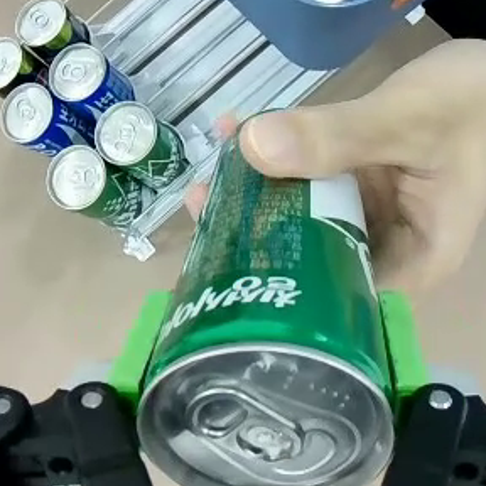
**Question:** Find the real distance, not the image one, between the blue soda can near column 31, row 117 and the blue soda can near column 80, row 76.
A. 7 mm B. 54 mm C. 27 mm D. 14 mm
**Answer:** B

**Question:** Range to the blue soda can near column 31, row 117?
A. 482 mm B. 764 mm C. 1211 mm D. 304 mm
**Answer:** A

